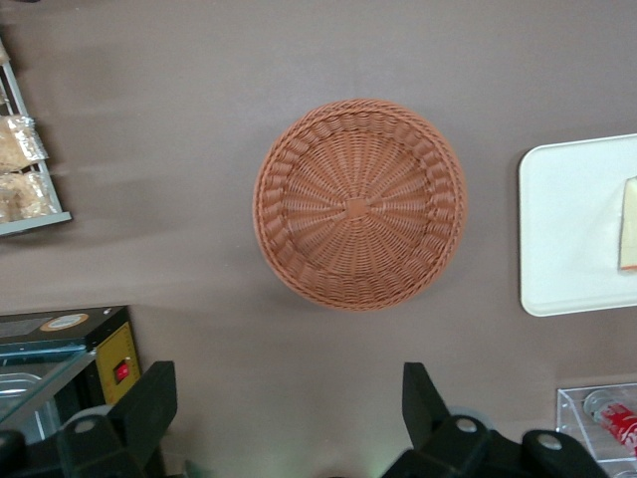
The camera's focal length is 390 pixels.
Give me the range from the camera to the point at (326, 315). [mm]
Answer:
Its depth is about 624 mm.
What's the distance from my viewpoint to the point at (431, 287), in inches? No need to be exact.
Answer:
I'd say 24 in.
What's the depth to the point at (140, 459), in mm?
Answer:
That's 119 mm.
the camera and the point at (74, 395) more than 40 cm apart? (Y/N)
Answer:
Y
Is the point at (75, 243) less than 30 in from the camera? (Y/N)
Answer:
Y
